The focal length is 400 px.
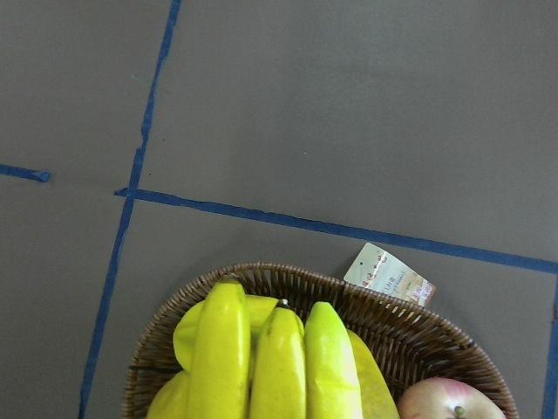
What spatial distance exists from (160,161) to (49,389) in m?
0.241

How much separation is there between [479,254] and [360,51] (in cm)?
22.0

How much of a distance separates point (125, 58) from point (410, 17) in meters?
0.290

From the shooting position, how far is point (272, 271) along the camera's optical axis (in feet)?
1.090

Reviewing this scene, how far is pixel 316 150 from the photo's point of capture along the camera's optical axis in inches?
15.16

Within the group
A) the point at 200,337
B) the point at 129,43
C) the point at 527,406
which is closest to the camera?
the point at 200,337

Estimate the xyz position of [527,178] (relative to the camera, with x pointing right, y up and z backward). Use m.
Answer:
(0.223, 0.027, -0.364)

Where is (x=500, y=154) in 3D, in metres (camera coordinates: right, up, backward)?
(0.202, 0.049, -0.368)

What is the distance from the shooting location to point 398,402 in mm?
295

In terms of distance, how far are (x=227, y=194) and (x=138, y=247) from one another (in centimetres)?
10.0

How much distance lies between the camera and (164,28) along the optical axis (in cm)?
41.6

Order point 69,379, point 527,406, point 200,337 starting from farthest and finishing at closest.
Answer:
point 69,379 → point 527,406 → point 200,337

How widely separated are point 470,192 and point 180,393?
299 mm

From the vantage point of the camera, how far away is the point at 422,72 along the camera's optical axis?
0.385m

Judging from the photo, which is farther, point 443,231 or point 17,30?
point 17,30

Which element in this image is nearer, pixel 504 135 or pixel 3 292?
pixel 504 135

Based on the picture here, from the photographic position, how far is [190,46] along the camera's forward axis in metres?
0.411

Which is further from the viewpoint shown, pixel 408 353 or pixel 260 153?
pixel 260 153

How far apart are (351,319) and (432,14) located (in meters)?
0.300

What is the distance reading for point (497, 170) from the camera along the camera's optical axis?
367 mm

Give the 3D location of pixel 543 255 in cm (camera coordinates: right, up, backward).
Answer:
(23.2, -4.2, -35.4)

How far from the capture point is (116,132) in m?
0.406

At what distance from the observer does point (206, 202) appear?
38.8 cm
